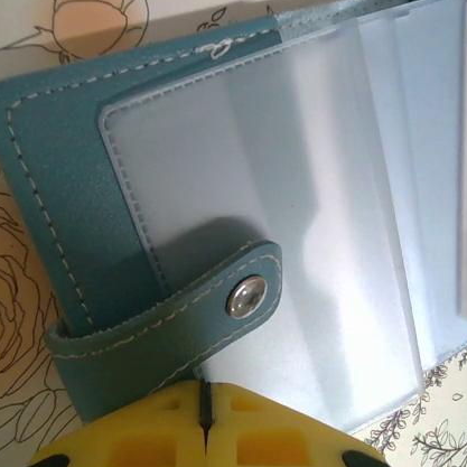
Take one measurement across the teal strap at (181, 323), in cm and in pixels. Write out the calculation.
True span: about 4.7 cm
Endpoints: (62, 377), (281, 280)
Span in pixels = sqrt((281 - 62)^2 + (377 - 280)^2) = 240 px
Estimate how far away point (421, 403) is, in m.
0.139
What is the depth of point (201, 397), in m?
0.082
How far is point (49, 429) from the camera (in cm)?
8.5
